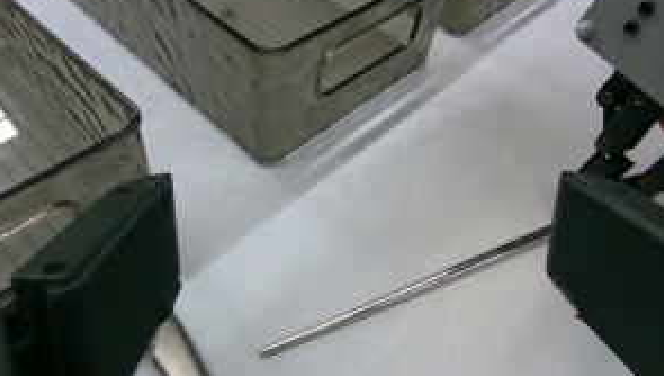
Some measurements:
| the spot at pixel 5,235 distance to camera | 16 cm |
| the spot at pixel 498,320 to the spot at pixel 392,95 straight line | 15 cm |
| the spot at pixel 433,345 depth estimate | 21 cm |
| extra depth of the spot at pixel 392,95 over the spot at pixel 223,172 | 5 cm |
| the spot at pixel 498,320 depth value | 22 cm |
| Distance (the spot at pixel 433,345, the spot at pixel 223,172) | 13 cm |
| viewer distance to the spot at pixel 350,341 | 21 cm |
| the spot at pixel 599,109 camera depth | 32 cm |
